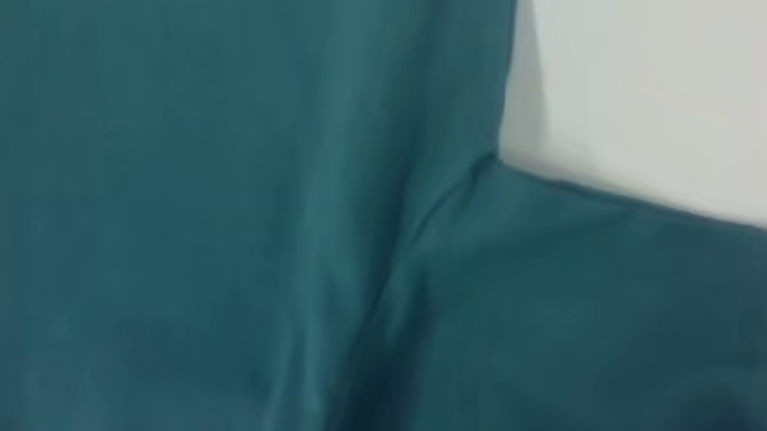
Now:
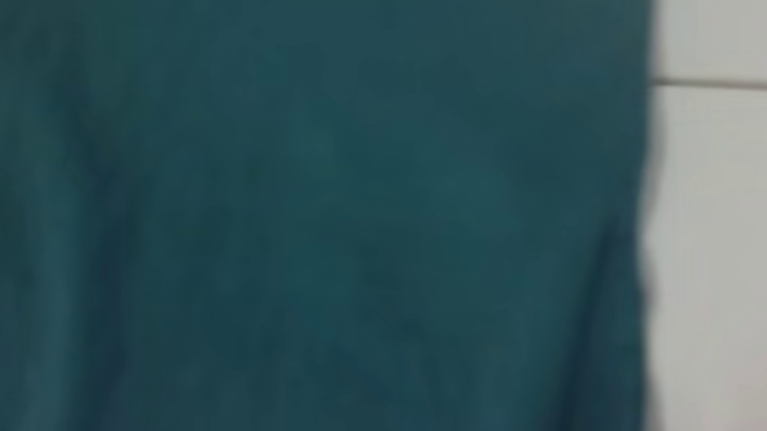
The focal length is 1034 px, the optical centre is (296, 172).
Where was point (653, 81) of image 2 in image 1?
out of view
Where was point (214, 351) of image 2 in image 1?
[8, 67]
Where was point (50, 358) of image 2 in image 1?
out of view
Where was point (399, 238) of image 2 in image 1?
out of view
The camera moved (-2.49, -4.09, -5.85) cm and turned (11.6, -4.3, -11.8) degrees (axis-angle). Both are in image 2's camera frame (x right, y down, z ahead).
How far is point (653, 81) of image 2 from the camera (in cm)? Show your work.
Match in image 1: out of view, so can't triangulate
Depth ≈ 34.1 cm
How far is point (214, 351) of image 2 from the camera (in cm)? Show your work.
Match in image 1: (8, 67)
Lens distortion: small
Without the rotation = (8, 67) rotated by (-11.6, 4.3, 11.8) degrees = (97, 228)
Parallax in y = 228 - 351 = -123 px
Pixels from centre = 228 - 172 = 56 px
Depth = (focal length × move down - pixels from centre × move ahead) / parallax = (1034 × (-4.09) - 56 × (-5.85)) / (-123) = (-4229.06 - (-327.6)) / (-123) = -3901.46 / (-123) = 31.7 cm
